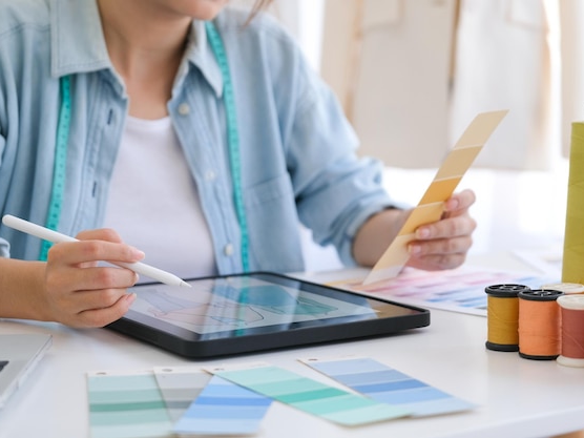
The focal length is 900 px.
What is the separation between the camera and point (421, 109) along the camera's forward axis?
2.25m

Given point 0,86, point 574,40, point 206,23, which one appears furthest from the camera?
point 574,40

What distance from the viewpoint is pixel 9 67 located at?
3.97 ft

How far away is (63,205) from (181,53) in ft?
1.06

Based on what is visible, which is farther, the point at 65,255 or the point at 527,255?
the point at 527,255

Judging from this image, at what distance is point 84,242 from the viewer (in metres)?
0.81

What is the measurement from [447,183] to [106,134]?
1.70 ft

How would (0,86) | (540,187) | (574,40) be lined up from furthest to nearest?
(540,187) > (574,40) > (0,86)

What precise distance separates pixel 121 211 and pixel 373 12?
1.22m

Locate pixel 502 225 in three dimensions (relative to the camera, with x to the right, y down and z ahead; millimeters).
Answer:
(577, 17, 2459)

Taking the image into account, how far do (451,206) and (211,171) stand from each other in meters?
0.40

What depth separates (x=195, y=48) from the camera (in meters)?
1.37

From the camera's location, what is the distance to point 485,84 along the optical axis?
7.12 ft

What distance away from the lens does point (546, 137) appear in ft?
6.96

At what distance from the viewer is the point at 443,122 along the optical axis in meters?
2.20

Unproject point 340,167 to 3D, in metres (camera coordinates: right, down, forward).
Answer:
(0.08, -0.08, 1.46)

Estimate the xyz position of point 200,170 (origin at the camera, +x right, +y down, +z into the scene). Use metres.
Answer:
(-0.14, -0.07, 1.34)

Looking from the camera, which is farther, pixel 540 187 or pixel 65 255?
pixel 540 187

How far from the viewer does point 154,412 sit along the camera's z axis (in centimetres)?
65

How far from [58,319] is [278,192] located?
1.94 ft

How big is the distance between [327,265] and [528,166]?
0.65 metres

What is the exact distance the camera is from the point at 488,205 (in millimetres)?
2494
